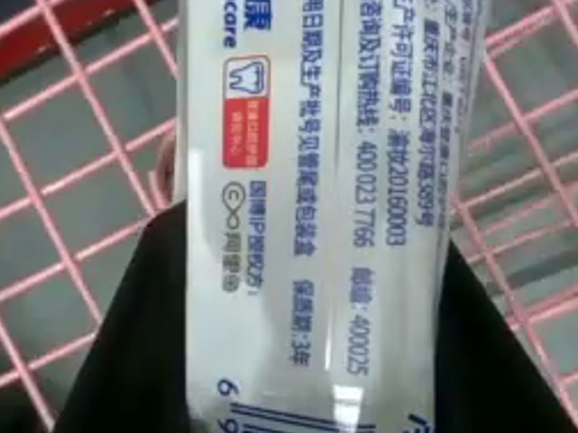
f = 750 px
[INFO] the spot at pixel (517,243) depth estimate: 781 millimeters
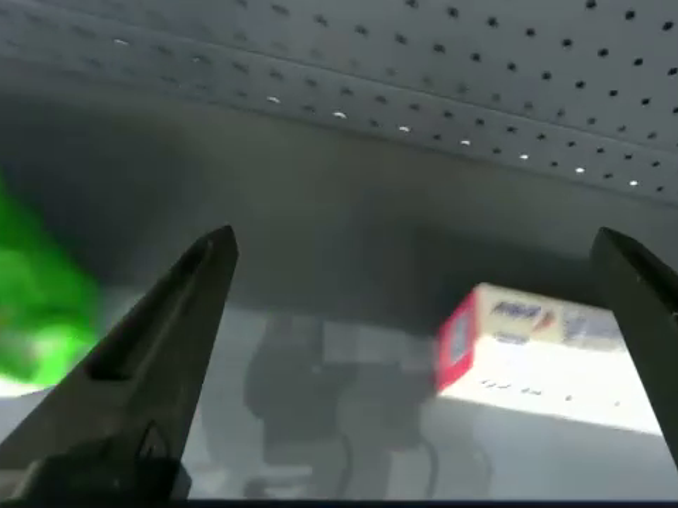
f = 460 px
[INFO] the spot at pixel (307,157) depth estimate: 345 millimeters
